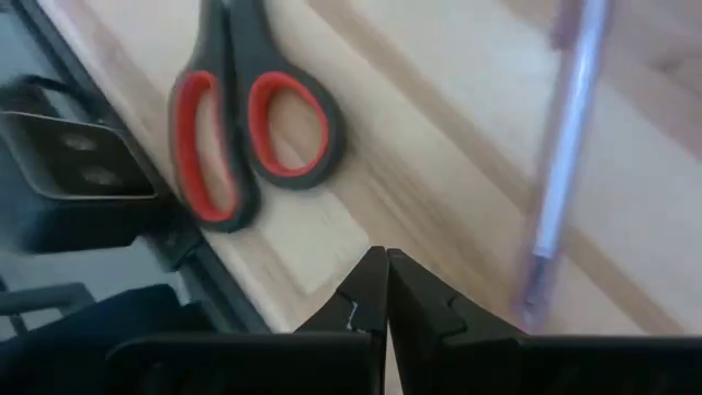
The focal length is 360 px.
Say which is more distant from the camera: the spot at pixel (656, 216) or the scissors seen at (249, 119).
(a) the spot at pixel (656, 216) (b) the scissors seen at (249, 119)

(b)

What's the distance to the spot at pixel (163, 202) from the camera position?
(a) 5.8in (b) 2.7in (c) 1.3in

(a)

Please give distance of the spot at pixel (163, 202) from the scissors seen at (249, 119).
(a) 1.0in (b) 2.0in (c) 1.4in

(b)

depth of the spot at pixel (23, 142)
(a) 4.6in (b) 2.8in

(a)

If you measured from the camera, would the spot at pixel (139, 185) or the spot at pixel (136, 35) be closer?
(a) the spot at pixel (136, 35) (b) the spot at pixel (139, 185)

(b)

